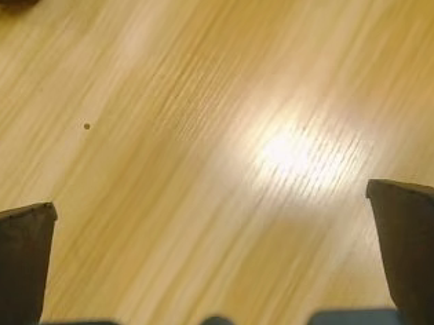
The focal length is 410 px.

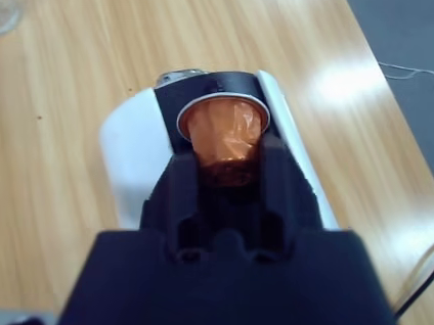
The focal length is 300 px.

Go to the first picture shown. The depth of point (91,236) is 10 in.
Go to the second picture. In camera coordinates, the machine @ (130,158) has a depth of 5 in.
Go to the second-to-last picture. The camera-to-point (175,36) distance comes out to 12 in.
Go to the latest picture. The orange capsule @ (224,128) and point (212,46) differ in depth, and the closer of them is the orange capsule @ (224,128).
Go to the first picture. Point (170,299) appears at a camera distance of 10 in.
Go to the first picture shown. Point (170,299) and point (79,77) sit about 6 in from each other.
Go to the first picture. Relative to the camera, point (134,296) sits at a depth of 10 in.
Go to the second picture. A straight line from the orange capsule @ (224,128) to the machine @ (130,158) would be 2 in long.
